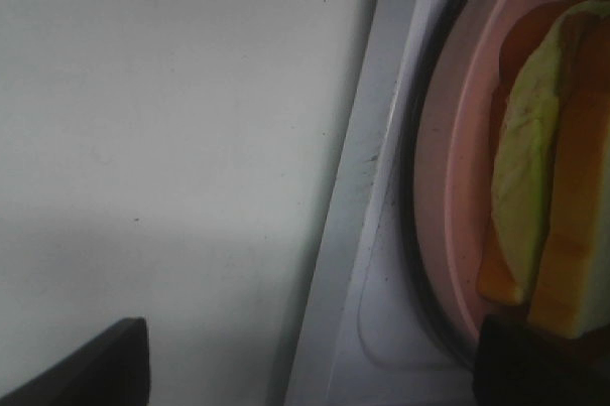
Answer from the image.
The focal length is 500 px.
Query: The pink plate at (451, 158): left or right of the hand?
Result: right
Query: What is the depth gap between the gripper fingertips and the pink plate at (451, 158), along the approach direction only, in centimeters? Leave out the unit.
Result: 7.9
